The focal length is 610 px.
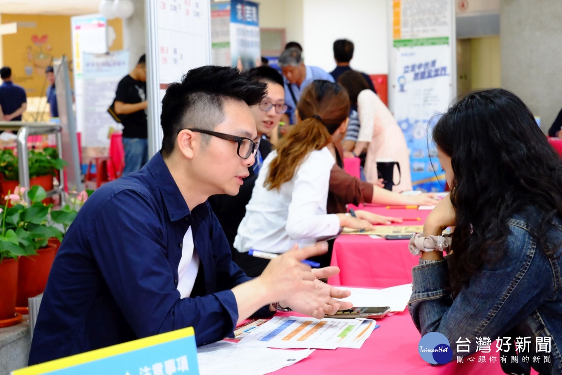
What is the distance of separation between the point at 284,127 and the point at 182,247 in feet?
11.1

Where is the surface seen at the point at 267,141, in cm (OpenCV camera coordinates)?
(-7, -25, 333)

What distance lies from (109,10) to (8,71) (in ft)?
8.58

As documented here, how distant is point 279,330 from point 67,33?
15.0 metres

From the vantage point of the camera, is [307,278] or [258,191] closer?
[307,278]

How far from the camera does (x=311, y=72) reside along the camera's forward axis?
6070 mm

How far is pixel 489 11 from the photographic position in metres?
7.75

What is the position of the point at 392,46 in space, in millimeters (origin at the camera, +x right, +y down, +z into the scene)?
(1235, -1561, 6770)

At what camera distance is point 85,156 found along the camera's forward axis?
829 cm

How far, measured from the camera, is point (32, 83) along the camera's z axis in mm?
14523

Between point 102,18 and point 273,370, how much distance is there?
8536 mm

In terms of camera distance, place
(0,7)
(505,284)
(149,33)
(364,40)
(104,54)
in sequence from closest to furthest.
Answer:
(505,284), (149,33), (104,54), (364,40), (0,7)

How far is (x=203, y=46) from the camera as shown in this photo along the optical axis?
2.87 meters

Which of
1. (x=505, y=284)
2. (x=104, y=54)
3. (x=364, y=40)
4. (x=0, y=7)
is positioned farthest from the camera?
(x=0, y=7)

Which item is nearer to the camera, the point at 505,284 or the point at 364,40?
the point at 505,284

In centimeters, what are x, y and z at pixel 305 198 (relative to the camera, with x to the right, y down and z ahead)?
(10, 4, 246)

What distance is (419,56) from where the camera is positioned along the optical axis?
6637mm

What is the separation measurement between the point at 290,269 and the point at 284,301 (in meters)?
0.25

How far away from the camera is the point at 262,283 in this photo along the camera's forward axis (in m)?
1.31

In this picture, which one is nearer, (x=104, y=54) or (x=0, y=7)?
(x=104, y=54)

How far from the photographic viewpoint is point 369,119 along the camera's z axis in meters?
5.13

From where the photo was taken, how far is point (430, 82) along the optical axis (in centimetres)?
660

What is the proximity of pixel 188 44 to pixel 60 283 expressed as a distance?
5.47 feet
